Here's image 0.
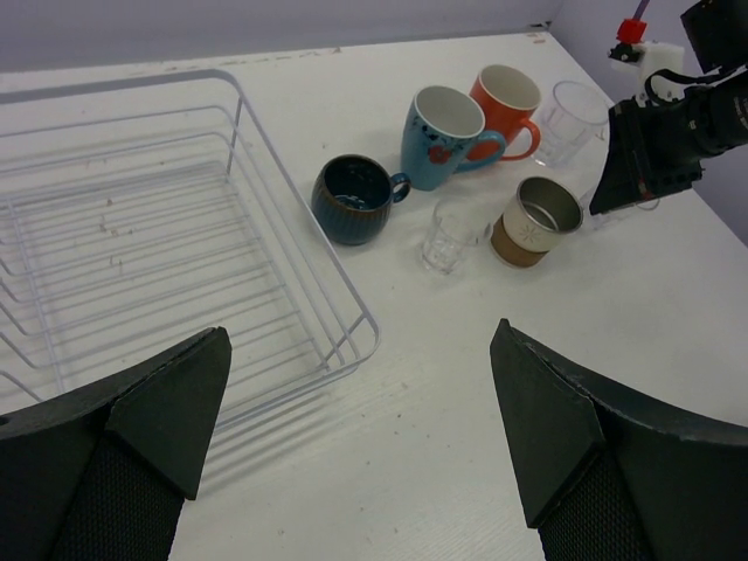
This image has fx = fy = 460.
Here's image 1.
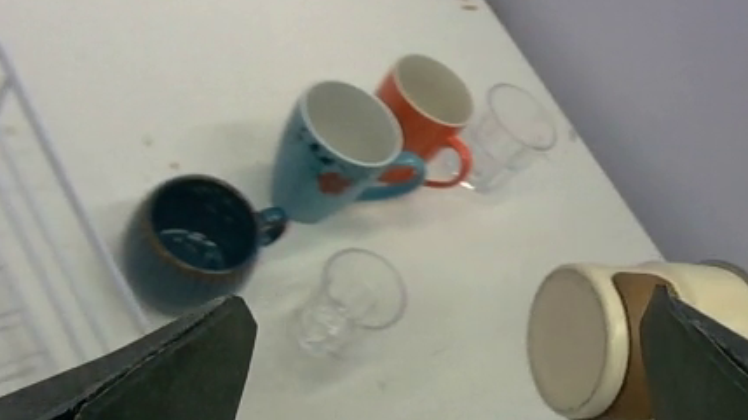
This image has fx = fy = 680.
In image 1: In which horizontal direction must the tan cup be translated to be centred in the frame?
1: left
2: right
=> 1
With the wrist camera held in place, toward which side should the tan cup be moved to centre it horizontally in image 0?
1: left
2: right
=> 1
